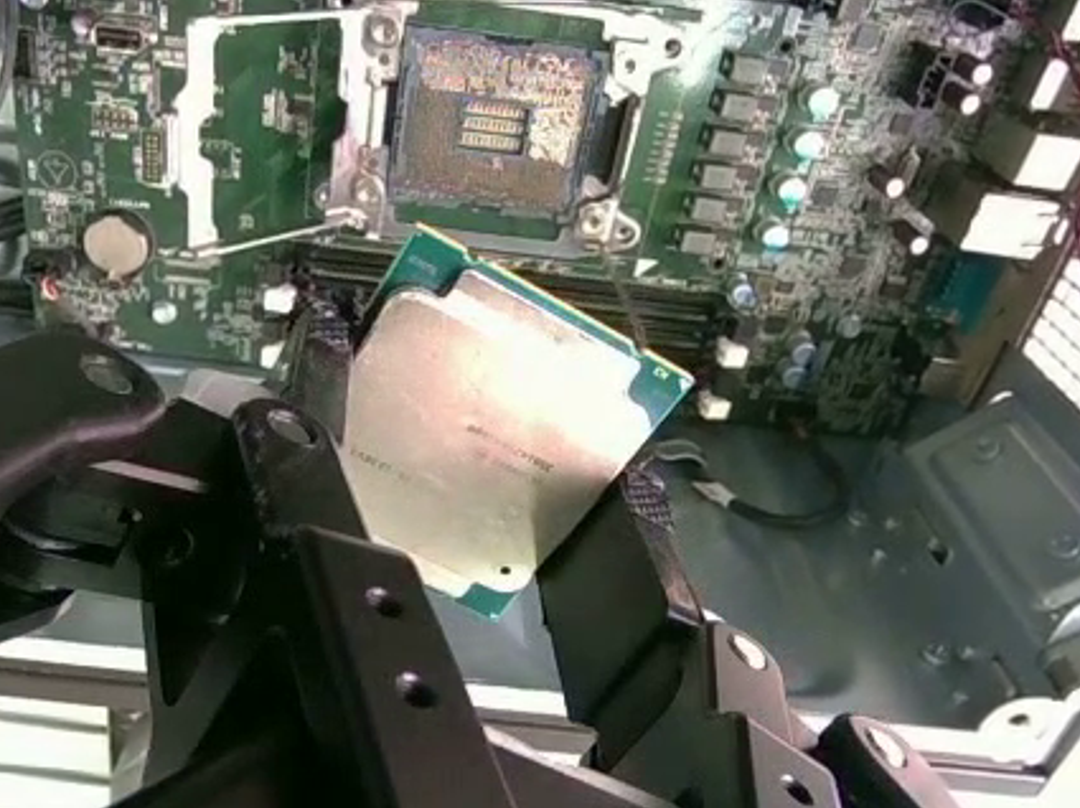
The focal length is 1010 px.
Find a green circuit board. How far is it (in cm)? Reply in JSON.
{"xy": [646, 97], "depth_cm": 29.3}
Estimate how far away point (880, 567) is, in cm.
29.8
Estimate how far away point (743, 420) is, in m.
0.36
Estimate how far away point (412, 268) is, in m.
0.14
